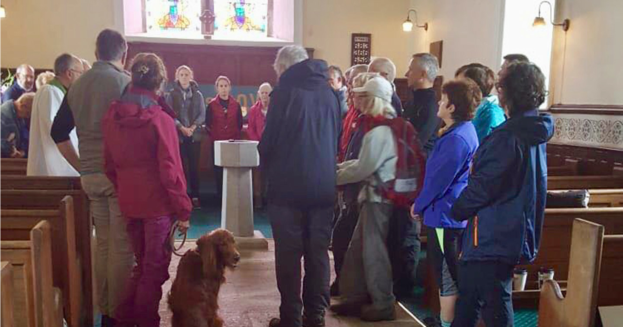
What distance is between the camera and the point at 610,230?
2.90 m

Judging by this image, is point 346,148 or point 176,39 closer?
point 346,148

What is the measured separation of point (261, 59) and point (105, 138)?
6482 millimetres

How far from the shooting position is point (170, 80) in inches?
328

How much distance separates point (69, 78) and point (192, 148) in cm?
292

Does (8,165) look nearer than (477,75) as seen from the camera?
No

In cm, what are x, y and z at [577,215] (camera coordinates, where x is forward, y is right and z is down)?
(295, 148, 29)

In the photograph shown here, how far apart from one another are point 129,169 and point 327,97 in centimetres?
99

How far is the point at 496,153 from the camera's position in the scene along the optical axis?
6.48 ft

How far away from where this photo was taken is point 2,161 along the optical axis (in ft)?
13.1

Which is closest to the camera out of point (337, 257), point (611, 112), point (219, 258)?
point (219, 258)

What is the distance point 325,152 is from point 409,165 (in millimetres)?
503

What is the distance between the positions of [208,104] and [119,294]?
12.8ft

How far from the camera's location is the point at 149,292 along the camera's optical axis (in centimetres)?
252

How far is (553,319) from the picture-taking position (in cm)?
218

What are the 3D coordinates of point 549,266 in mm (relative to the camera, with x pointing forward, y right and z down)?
(3277, 1470, 635)

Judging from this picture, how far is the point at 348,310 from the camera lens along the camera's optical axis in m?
3.03

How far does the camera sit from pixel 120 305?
102 inches

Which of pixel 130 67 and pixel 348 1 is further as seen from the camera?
pixel 348 1

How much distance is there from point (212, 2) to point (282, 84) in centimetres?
705

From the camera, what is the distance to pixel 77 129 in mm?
2600

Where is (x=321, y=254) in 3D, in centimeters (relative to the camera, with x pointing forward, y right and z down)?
(267, 5, 46)

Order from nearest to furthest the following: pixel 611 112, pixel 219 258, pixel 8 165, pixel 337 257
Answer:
pixel 219 258 < pixel 337 257 < pixel 8 165 < pixel 611 112
